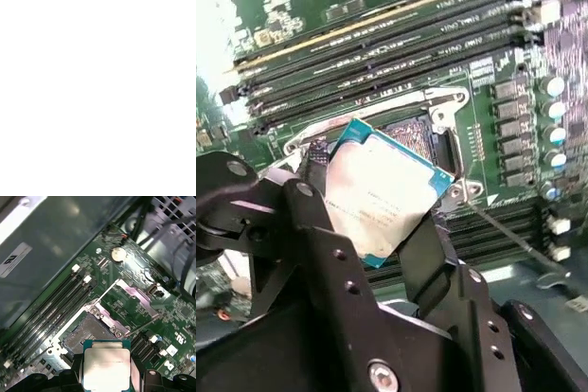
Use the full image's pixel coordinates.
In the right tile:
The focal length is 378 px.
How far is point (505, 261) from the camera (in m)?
0.247
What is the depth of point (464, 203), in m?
0.222
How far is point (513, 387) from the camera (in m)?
0.077
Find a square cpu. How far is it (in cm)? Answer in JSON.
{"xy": [382, 188], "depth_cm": 14.0}
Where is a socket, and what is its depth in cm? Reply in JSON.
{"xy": [420, 132], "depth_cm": 20.1}
